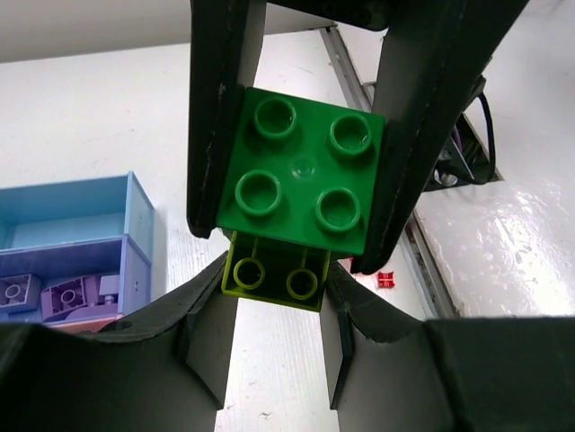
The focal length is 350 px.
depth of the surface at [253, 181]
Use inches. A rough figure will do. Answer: 3 inches
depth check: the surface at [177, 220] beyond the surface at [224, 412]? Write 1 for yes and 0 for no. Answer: 1
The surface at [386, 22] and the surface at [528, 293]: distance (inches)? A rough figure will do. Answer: 15 inches
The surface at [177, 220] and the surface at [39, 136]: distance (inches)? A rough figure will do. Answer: 10 inches
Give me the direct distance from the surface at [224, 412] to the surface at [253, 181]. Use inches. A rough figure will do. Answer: 12 inches
